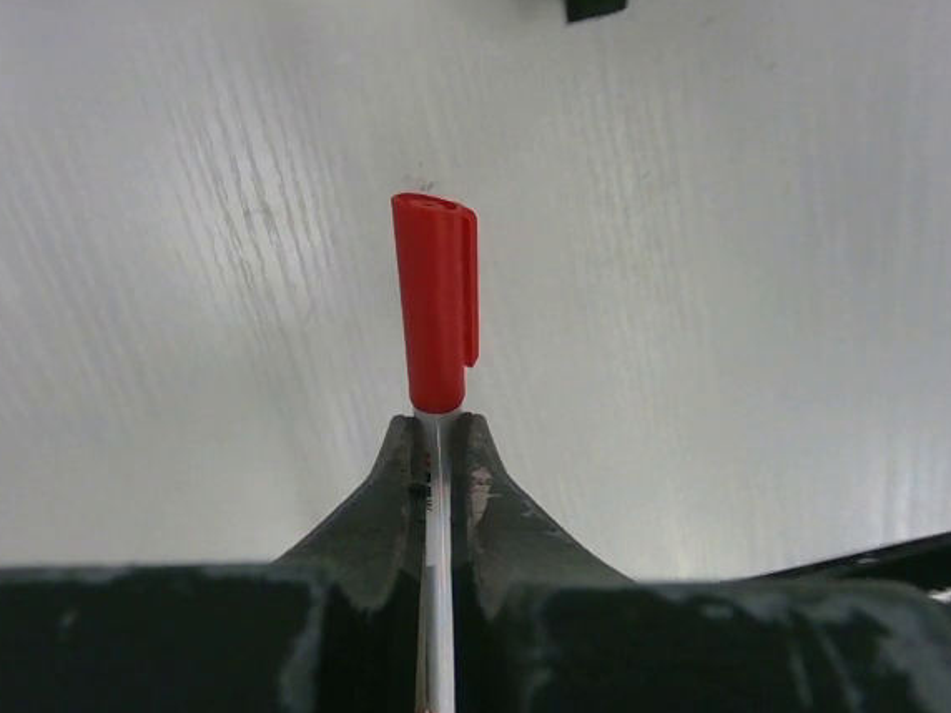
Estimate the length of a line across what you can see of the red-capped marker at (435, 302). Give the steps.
Physical size ≈ 1.5 cm
Edges: (401, 303), (478, 301)
Apparent size = √((478 − 401)² + (303 − 301)²) = 77 px
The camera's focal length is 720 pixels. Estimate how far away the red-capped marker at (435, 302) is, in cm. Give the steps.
Depth = focal length × physical size / apparent size = 720 × 1.5 / 77 = 14.0 cm
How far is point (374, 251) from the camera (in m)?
0.183
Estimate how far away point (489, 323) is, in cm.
19.1
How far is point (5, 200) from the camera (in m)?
0.173
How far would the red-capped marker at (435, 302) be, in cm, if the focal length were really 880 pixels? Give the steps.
Depth = focal length × physical size / apparent size = 880 × 1.5 / 77 = 17.1 cm
